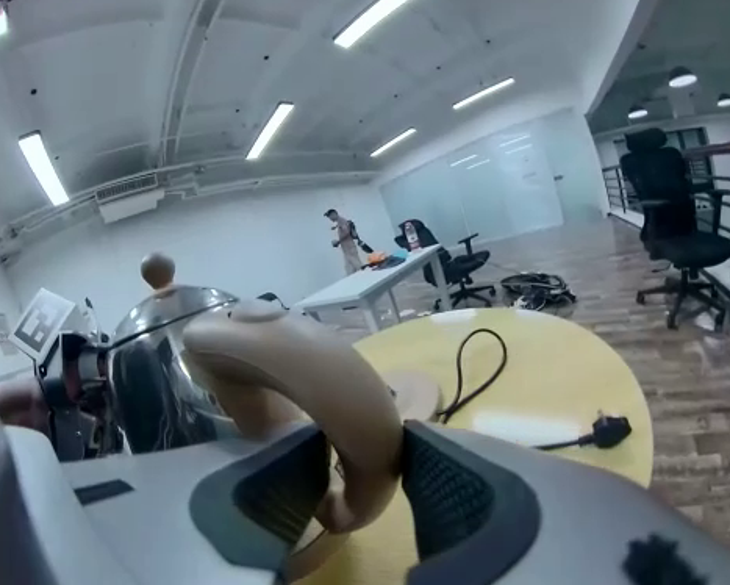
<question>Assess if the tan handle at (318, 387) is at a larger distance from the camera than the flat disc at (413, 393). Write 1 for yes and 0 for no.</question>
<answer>0</answer>
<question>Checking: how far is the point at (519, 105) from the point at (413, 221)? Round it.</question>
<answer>15 ft.</answer>
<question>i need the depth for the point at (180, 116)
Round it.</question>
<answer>7 ft.</answer>
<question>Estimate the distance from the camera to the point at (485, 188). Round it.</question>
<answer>16 ft.</answer>
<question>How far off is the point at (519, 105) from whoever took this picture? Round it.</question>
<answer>13 ft.</answer>
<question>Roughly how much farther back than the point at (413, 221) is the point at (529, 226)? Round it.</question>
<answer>7 ft.</answer>
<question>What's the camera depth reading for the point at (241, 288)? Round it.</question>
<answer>13 ft.</answer>
